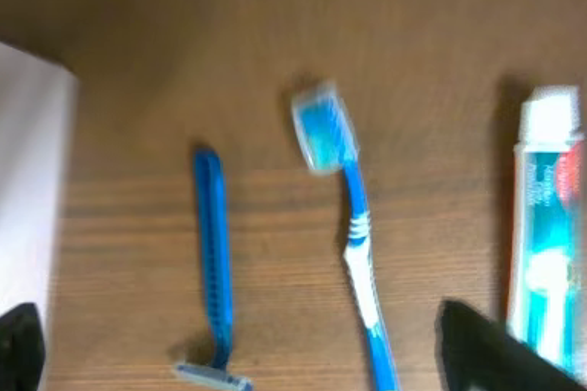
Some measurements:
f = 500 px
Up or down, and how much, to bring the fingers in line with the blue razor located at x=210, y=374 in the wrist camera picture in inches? The blue razor located at x=210, y=374 is 4.9 inches down.
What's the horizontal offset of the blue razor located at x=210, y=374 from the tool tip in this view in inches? Around 0.4 inches left.
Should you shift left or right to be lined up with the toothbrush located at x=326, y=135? Right, as far as I can tell.
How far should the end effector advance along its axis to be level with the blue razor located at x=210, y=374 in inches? 3.9 inches forward.
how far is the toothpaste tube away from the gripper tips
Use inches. approx 6.9 inches
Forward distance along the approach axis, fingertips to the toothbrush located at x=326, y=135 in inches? I'd say 5.5 inches.
